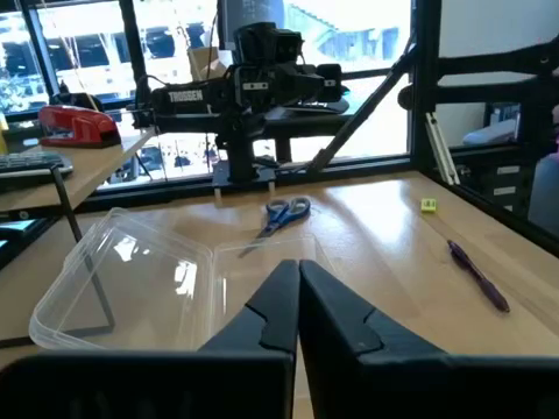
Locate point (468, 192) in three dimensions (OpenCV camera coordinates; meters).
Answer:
(0.318, -0.028, 0.648)

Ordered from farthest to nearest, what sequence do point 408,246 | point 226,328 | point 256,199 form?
point 256,199, point 408,246, point 226,328

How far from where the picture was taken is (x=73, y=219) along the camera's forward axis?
328mm

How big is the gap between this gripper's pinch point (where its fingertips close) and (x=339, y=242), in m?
0.420

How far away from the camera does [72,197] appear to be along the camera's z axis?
34.0 cm

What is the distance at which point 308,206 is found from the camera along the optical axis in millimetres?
639

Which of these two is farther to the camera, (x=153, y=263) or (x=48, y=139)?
(x=48, y=139)

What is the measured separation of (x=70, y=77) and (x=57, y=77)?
0.109 meters

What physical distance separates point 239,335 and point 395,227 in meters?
0.516

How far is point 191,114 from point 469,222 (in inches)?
20.42

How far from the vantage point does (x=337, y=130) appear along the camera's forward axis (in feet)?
3.798

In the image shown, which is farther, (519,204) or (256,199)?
(519,204)

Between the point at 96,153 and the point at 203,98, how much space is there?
0.254m

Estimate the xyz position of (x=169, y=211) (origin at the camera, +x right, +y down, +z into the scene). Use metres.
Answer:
(-0.209, 0.004, 0.706)

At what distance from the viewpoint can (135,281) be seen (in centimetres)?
47.7

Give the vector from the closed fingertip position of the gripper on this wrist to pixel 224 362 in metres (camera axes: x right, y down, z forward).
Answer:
(-0.011, -0.006, -0.075)

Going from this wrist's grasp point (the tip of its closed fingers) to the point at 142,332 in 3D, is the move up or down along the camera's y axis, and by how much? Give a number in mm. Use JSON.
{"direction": "down", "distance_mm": 106}

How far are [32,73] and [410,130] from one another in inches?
139.05

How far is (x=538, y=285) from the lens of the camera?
0.393 meters

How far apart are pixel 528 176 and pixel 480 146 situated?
11.8 cm

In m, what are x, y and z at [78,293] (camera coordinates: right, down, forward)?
(-0.166, 0.069, 0.301)

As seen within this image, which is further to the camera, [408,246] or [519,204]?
[519,204]

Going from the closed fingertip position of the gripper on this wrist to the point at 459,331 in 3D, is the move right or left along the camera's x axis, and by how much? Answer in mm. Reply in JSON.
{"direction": "right", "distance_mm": 155}

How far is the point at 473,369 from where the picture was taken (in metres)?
0.035

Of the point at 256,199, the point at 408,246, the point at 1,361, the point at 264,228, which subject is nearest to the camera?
the point at 1,361

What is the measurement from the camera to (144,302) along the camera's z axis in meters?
0.431

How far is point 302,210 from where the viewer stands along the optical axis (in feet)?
2.055
